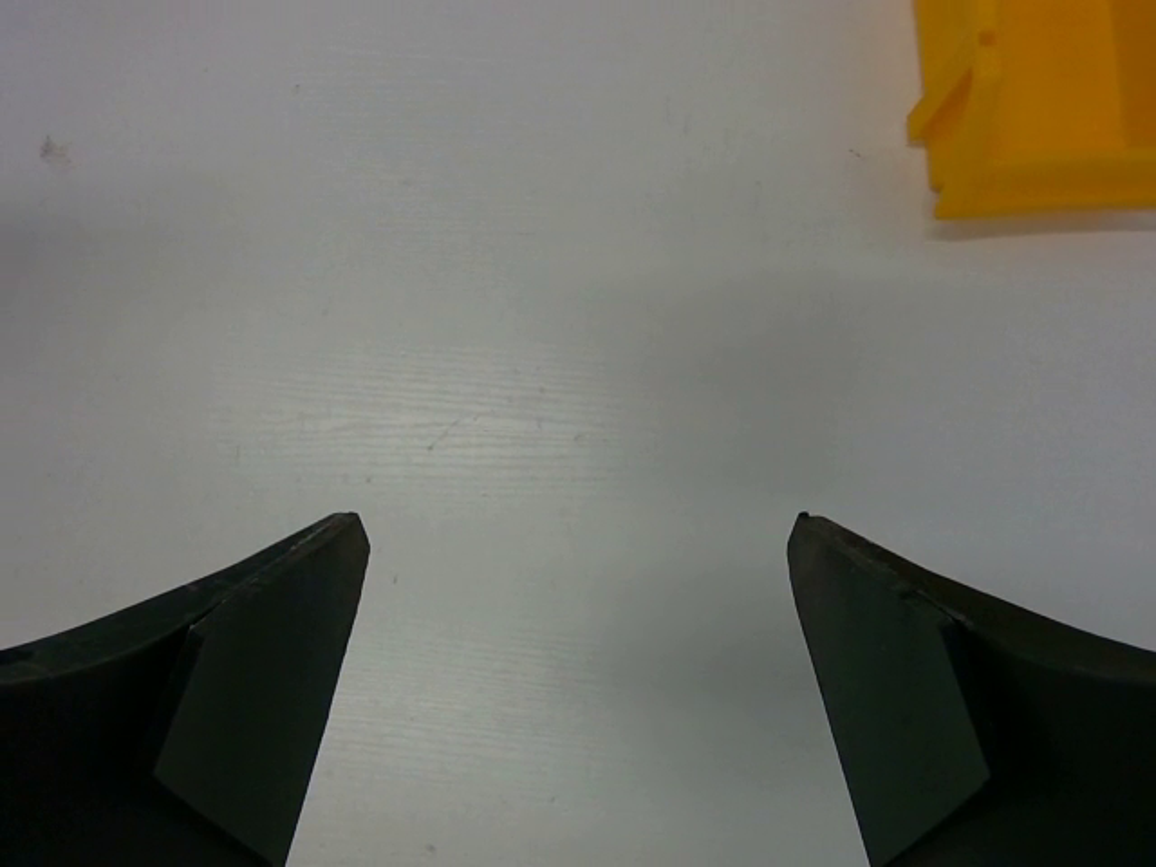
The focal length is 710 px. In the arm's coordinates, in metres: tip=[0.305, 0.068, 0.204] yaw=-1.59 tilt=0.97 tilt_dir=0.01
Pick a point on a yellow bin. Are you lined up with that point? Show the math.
Yellow bin: pixel (1034, 118)
Spot straight below the gripper: (595, 520)
Error right in the image ≈ 0.224 m
Error up in the image ≈ 0.202 m
Image right, in the arm's axes = (cos(yaw), sin(yaw)) = (cos(-1.59), sin(-1.59)) = (-0.019, -1.000)
Image up, in the arm's axes = (-sin(yaw), cos(yaw)) = (1.000, -0.019)
Move = error right · image right + error up · image up = 0.224 · (-0.019, -1.000) + 0.202 · (1.000, -0.019) = (0.198, -0.228) m
Goal = tip + move = (0.305, 0.068) + (0.198, -0.228) = (0.503, -0.160) m
Length of the move = √(0.198² + (-0.228)²) = 0.302 m
Lined up (within 0.02 m)? 0.302 ≥ 0.02, so no
